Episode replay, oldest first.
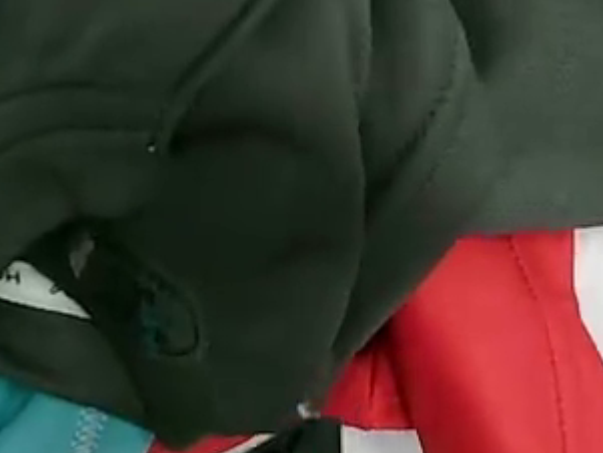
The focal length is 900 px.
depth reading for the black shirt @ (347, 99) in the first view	0.151 m
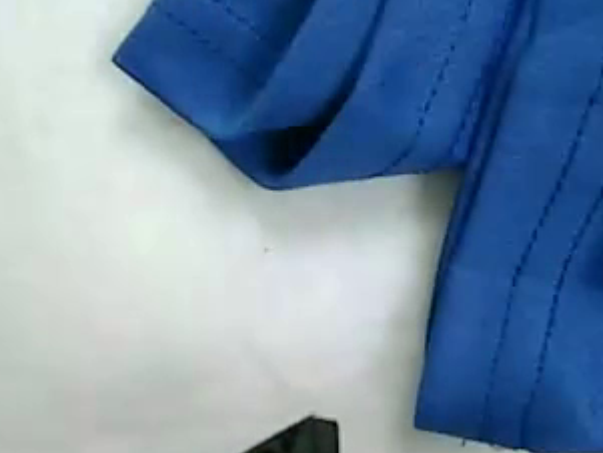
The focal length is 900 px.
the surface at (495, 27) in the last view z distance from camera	0.140 m
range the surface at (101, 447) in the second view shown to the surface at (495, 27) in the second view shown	0.106 m
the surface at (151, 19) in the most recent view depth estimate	0.159 m
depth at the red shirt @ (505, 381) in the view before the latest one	0.184 m
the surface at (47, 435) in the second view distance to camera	0.179 m
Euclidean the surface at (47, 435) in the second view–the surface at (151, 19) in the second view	0.082 m
